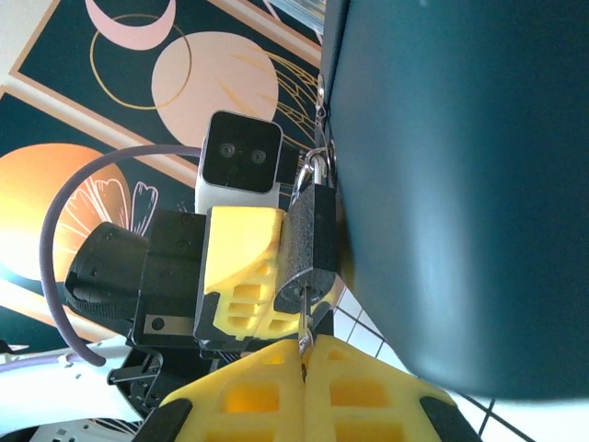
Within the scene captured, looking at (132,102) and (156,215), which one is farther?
(132,102)

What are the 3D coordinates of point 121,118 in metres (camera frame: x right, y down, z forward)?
(-0.329, -0.203, 0.690)

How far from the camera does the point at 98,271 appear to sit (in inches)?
9.13

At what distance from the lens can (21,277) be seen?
65.4 cm

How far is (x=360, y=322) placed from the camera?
1.918ft

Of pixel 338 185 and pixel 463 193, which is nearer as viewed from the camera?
pixel 463 193

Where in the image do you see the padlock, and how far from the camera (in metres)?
(313, 235), 0.096 metres

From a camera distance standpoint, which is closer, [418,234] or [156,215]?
[418,234]

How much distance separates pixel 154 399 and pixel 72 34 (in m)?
0.701

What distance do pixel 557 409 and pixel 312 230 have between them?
279 mm

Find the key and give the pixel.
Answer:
[305,327]

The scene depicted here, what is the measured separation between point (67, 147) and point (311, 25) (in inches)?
21.41

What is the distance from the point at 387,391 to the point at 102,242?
227mm

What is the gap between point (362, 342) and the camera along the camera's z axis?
1.807 ft

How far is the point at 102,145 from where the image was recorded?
683mm

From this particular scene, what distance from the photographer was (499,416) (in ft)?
0.971

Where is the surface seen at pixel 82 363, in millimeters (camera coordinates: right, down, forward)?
(-178, 117, 303)

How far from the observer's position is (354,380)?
7.1cm

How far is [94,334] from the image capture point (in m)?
0.602
